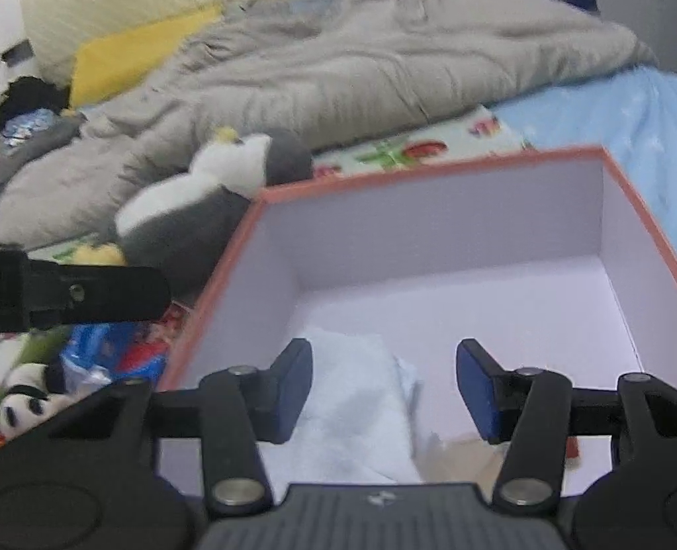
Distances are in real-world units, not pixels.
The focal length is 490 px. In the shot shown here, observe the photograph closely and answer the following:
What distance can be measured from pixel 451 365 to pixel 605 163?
0.207m

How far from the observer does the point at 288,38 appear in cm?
99.6

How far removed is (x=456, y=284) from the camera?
44.4 centimetres

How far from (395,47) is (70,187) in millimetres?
630

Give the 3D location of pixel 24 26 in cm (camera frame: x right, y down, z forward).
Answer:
(-138.6, -101.6, 159.9)

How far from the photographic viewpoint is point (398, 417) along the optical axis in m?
0.311

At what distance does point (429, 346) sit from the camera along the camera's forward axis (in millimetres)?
398

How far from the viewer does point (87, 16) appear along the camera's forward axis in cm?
159.8

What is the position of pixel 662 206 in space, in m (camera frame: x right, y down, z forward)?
(0.347, -0.068, 0.442)

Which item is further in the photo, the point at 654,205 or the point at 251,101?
the point at 251,101

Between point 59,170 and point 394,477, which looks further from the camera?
point 59,170

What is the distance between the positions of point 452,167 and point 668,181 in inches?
11.71

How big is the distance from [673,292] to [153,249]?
441 millimetres

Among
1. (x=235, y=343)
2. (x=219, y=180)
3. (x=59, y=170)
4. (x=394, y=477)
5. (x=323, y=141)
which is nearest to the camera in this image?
(x=394, y=477)

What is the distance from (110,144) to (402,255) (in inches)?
27.19

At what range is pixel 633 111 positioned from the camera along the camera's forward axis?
61.2 centimetres

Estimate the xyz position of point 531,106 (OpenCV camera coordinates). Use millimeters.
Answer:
(298, -260, 689)

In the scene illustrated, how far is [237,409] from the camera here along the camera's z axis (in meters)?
0.083

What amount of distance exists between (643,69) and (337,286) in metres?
0.725

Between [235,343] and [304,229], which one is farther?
[304,229]

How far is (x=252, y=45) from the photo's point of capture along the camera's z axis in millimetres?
960

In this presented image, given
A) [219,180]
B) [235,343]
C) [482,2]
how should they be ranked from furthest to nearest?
1. [482,2]
2. [219,180]
3. [235,343]

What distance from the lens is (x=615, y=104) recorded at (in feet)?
2.116
